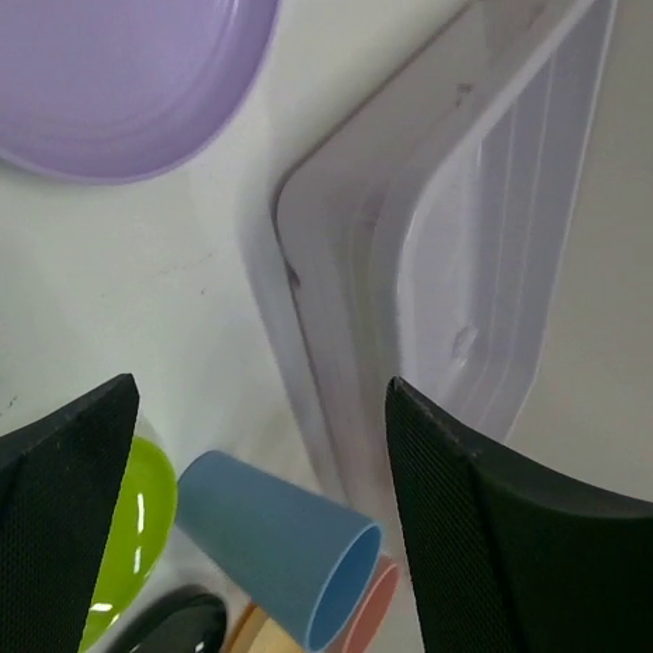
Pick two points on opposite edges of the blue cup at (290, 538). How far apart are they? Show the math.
True size ≈ 14.3 cm
Edges: (202, 456), (359, 603)
Apparent size = √((359 - 202)² + (603 - 456)²) = 215 px
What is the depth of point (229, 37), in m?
0.274
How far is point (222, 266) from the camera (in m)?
0.342
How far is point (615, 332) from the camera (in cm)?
72.7
